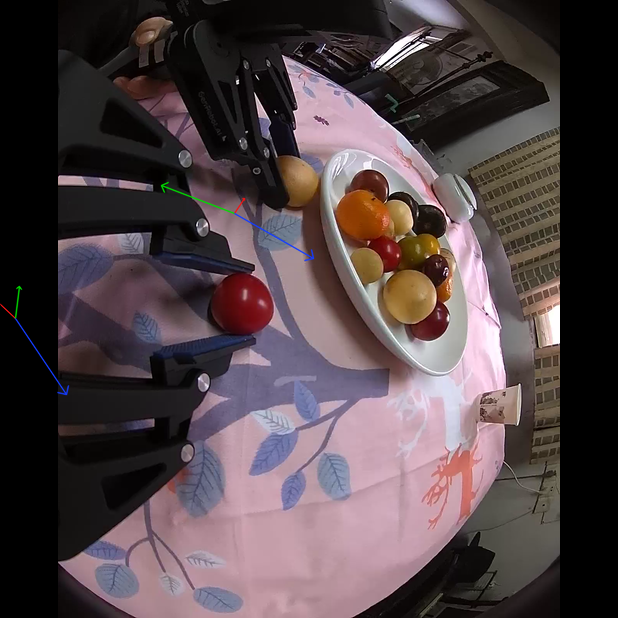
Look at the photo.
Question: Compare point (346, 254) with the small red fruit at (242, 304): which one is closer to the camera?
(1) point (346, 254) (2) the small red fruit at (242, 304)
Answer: 2

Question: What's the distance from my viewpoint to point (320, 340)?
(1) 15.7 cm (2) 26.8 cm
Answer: 1

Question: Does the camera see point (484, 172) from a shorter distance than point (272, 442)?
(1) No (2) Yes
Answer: 1

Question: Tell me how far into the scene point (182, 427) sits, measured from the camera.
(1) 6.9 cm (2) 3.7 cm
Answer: 1

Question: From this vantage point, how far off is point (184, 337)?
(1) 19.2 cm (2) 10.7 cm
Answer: 2

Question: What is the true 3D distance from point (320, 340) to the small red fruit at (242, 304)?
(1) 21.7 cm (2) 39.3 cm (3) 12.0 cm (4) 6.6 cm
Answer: 4

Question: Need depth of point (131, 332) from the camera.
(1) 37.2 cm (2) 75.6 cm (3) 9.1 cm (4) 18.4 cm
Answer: 3

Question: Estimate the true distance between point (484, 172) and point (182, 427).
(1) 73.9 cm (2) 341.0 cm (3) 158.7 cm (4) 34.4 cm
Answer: 3

